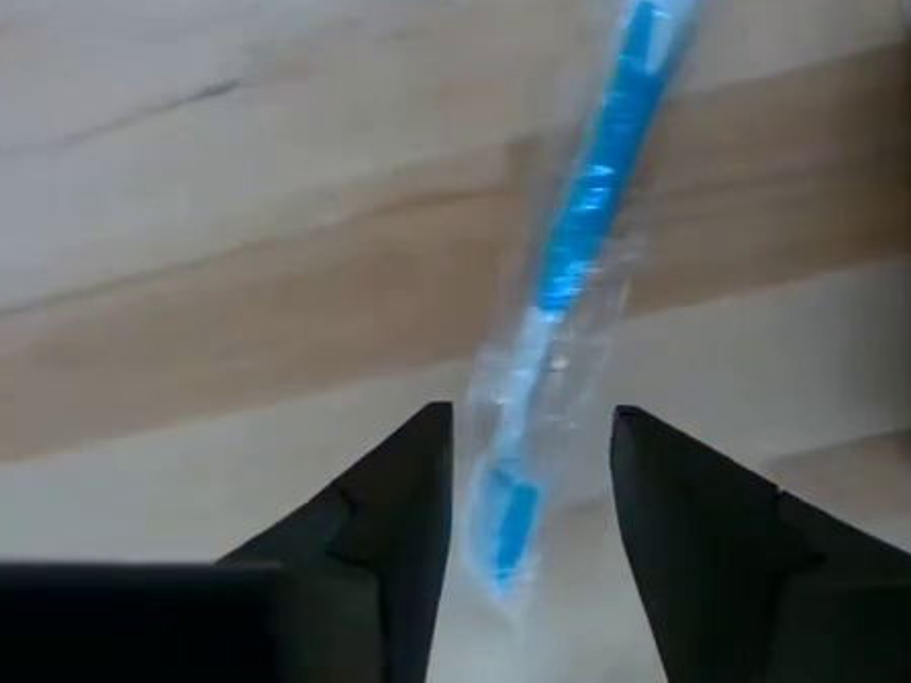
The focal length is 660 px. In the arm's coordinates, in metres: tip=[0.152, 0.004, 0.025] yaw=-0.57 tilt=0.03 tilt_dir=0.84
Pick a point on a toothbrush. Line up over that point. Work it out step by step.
Toothbrush: pixel (564, 266)
Going straight down, the gripper lands at: (518, 346)
Error right in the picture ≈ 0.009 m
Error up in the picture ≈ 0.018 m
Picture right, in the arm's axes = (cos(yaw), sin(yaw)) = (cos(-0.57), sin(-0.57)) = (0.842, -0.540)
Picture up, in the arm's axes = (-sin(yaw), cos(yaw)) = (0.540, 0.842)
Move = error right * picture right + error up * picture up = 0.009 * (0.842, -0.540) + 0.018 * (0.540, 0.842) = (0.017, 0.010) m
Goal = tip + move = (0.152, 0.004) + (0.017, 0.010) = (0.169, 0.014) m
Distance to move = sqrt(0.017^2 + 0.010^2) = 0.01972 m
Lined up to begin with (within 0.02 m)? 0.01972 < 0.02, so yes
